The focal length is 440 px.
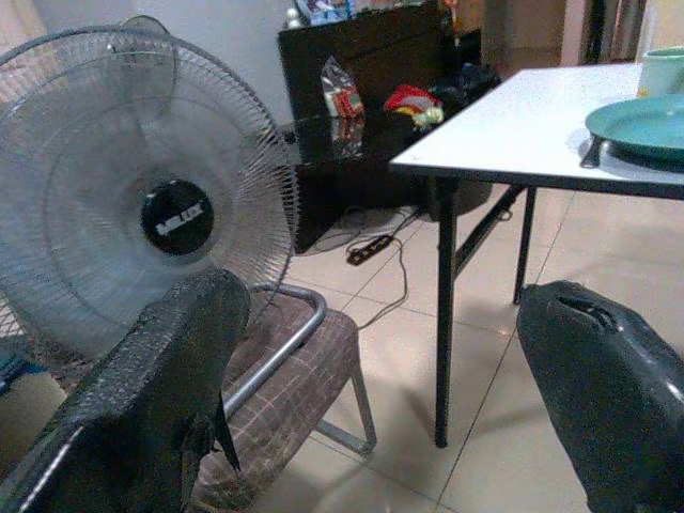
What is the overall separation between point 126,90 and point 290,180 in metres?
0.238

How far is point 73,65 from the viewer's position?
17.98 inches

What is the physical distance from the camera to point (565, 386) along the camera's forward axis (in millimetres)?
81

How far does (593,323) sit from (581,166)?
49.5 cm

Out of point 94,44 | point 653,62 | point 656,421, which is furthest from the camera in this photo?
point 653,62

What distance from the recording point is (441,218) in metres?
0.670

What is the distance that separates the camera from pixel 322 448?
0.976m

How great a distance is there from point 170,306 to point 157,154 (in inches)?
19.41

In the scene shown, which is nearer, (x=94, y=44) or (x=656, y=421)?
(x=656, y=421)

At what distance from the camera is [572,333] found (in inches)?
3.11

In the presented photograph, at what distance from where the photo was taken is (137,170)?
0.497m

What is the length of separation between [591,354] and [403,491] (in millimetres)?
930

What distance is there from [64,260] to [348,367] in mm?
471

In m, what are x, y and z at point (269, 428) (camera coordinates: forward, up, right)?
(0.628, -0.249, -0.109)

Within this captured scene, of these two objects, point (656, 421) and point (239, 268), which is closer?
point (656, 421)

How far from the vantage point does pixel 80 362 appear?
502mm

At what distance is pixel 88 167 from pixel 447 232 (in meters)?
0.493

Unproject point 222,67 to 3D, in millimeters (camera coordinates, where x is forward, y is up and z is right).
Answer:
(536, 232, -151)

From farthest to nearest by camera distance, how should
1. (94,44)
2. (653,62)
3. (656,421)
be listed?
(653,62), (94,44), (656,421)

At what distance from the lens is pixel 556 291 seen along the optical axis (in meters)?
0.094

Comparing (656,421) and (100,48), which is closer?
(656,421)

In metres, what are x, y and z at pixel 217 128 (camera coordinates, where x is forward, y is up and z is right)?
(0.560, 0.164, -0.165)

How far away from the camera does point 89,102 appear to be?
1.544 feet
